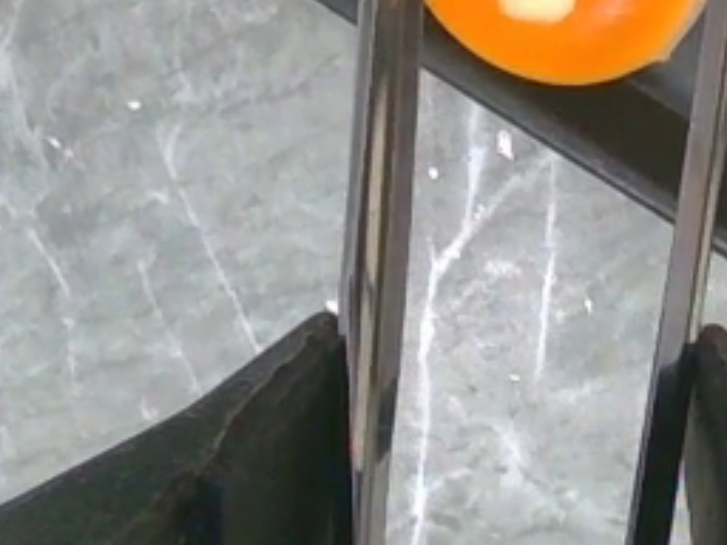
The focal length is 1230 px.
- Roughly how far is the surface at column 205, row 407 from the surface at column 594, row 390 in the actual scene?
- 20.9 cm
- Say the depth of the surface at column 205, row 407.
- 11.5 cm
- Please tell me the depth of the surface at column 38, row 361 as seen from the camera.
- 36.6 cm
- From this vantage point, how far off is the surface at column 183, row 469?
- 9.9 cm
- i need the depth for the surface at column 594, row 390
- 31.0 cm
